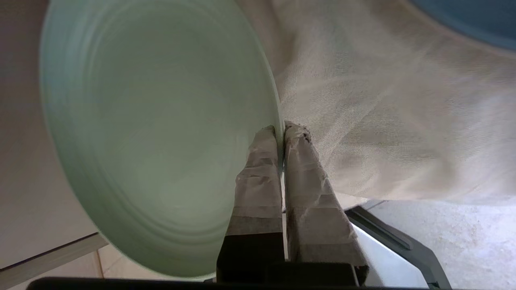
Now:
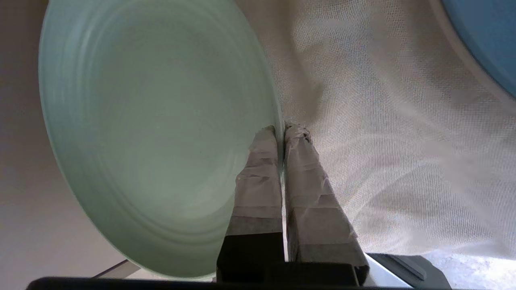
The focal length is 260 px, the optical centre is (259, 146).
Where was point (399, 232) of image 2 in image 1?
[368, 166]
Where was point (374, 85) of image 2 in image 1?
[337, 31]
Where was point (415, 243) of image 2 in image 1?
[383, 178]
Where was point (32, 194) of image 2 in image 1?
[44, 158]
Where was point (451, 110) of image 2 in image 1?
[395, 44]
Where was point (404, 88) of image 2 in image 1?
[360, 31]
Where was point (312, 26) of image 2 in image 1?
out of view
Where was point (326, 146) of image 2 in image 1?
[302, 90]
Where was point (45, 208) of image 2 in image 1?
[55, 171]
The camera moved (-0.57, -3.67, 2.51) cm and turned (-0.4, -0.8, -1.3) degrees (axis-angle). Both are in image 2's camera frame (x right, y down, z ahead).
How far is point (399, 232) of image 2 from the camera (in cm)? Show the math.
Same point in image 1: (368, 166)
Lens distortion: small
With the camera's turn undone = (368, 166) rotated by (0.4, 0.8, 1.3) degrees = (372, 167)
Shift in y = 167 - 232 = -65 px
Pixels from centre = 167 - 146 = 21 px
Depth = (focal length * move down - pixels from centre * move ahead) / shift = (260 * (-3.67) - 21 * 2.51) / (-65) = (-954.2 - 52.71) / (-65) = -1006.91 / (-65) = 15.5 cm
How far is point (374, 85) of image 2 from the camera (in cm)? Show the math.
Same point in image 1: (337, 31)
Lens distortion: small
With the camera's turn undone = (337, 31) rotated by (0.4, 0.8, 1.3) degrees = (344, 30)
Shift in y = 30 - 85 = -55 px
Pixels from centre = 30 - 146 = -116 px
Depth = (focal length * move down - pixels from centre * move ahead) / shift = (260 * (-3.67) - (-116) * 2.51) / (-55) = (-954.2 - (-291.16)) / (-55) = -663.04 / (-55) = 12.1 cm
